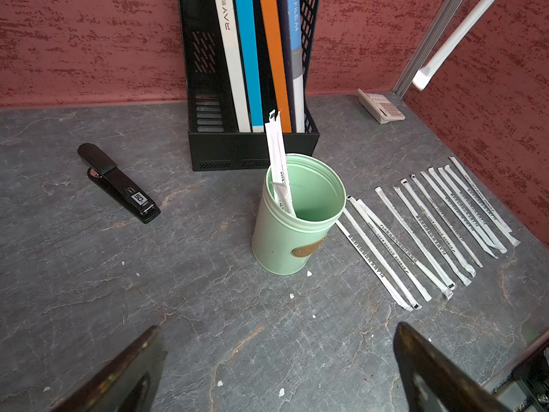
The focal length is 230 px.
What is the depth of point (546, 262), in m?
0.528
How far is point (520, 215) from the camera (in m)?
0.645
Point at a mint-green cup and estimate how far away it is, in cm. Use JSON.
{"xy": [286, 238], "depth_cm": 29.0}
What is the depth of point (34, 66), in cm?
44.8
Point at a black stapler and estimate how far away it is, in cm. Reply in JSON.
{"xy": [103, 172], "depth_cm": 36.2}
